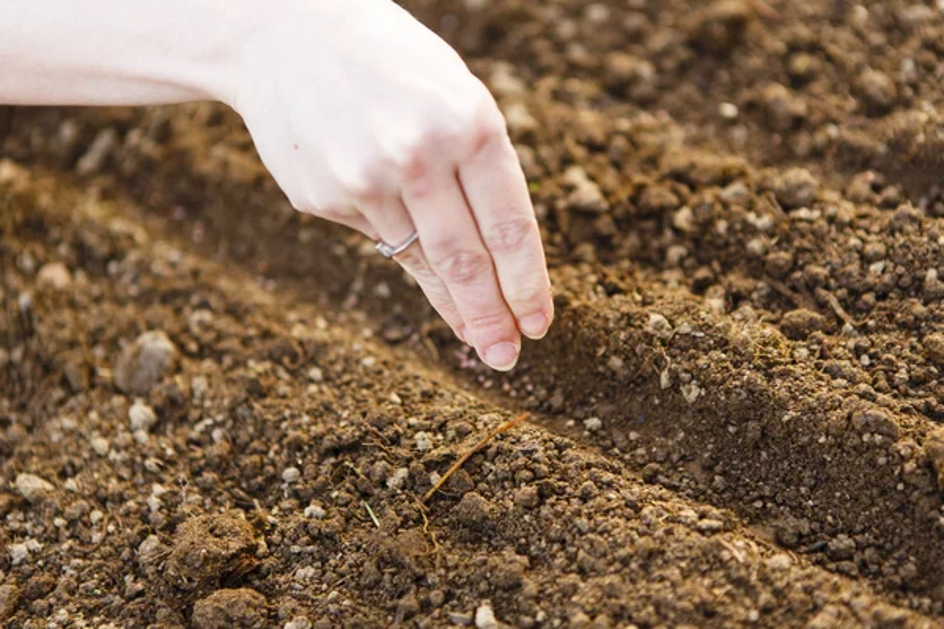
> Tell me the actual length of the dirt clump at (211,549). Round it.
3 cm
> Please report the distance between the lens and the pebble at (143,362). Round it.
53 cm
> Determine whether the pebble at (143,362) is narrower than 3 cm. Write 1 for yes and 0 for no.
1
